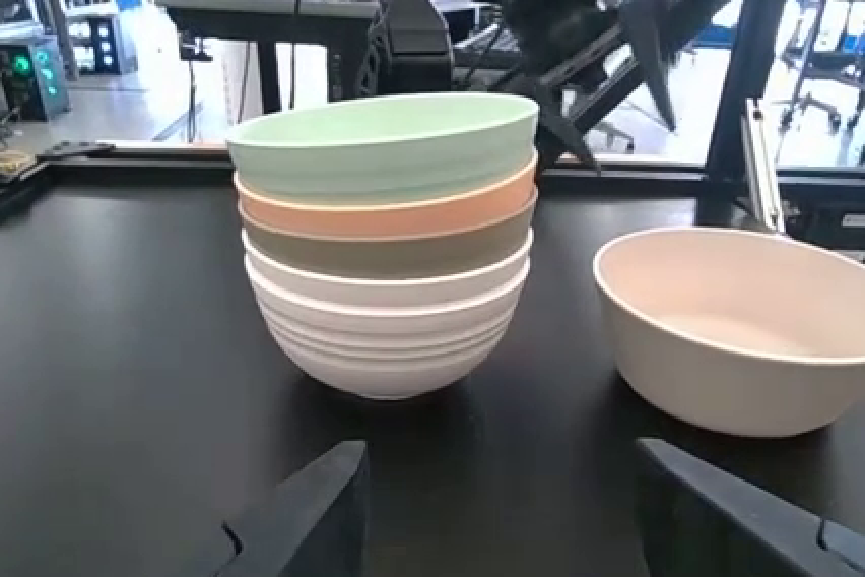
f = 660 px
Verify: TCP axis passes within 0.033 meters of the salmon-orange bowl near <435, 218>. Yes
